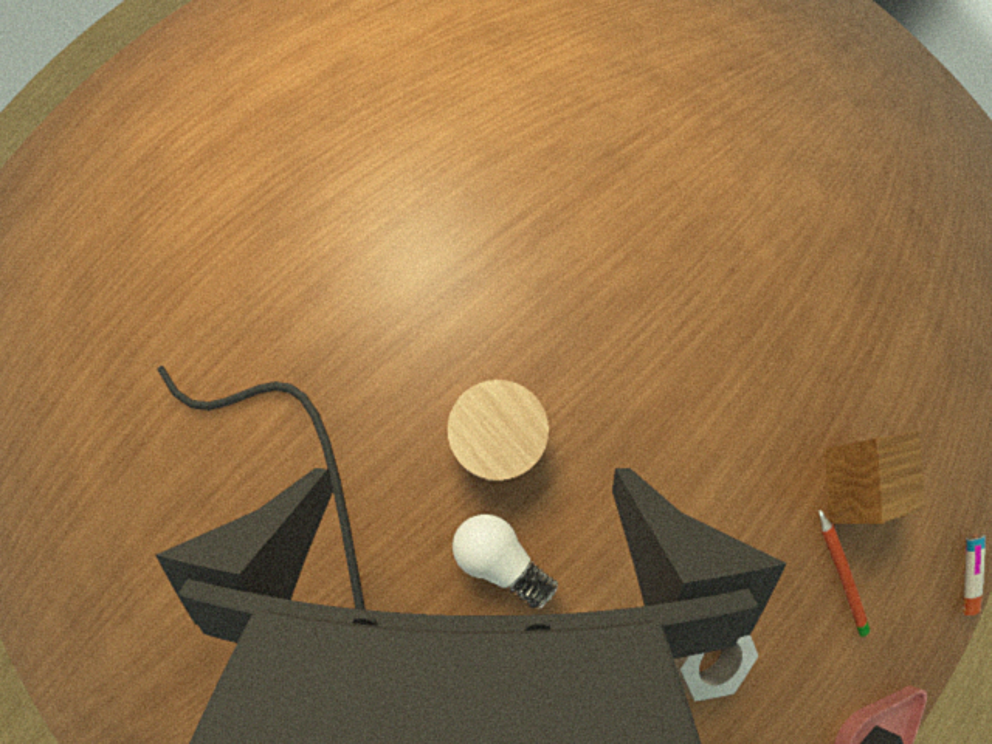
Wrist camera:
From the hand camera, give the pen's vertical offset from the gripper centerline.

8.9 centimeters down

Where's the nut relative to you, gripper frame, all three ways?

12.0 centimeters right, 11.6 centimeters down and 1.5 centimeters back

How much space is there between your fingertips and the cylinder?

4.3 centimeters

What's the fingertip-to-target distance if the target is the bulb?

4.7 centimeters

